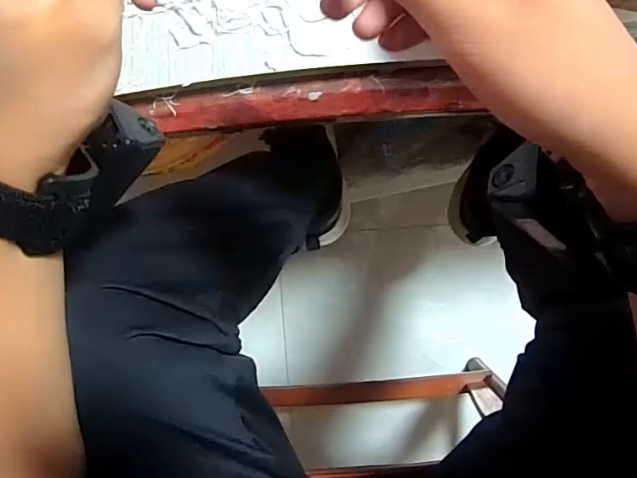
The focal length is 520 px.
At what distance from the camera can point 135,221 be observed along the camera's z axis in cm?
31.1

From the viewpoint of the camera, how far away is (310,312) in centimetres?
96.9

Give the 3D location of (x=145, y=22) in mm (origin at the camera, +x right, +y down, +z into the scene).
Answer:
(-120, -151, 324)

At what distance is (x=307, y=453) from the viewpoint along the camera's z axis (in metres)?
0.951

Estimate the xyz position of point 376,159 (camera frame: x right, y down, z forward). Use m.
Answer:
(0.079, -0.107, 0.693)

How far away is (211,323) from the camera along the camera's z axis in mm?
315

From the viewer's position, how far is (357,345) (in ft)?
3.197

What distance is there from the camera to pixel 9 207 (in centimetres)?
16.3

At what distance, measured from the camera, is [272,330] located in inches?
37.29

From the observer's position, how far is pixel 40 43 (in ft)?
0.439

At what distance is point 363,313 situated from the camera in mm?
970

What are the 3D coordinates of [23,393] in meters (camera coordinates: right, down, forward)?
(-0.121, 0.064, 0.182)
